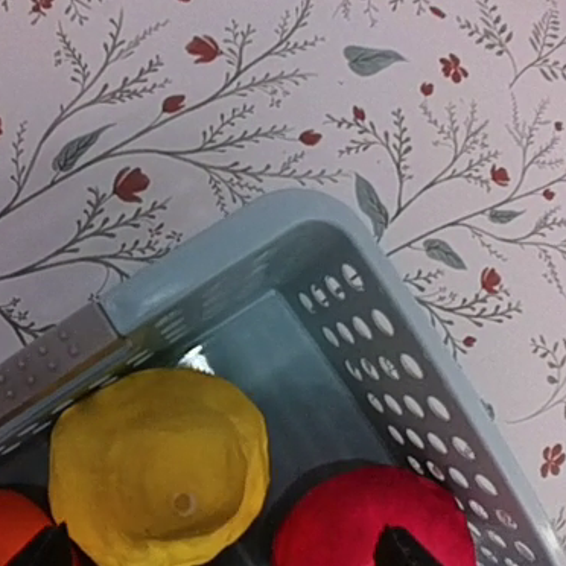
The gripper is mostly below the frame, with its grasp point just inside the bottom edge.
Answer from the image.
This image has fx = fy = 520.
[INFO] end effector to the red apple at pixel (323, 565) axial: 3 cm
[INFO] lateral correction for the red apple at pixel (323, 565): right
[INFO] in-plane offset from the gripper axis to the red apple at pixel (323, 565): 3 cm to the right / 4 cm down
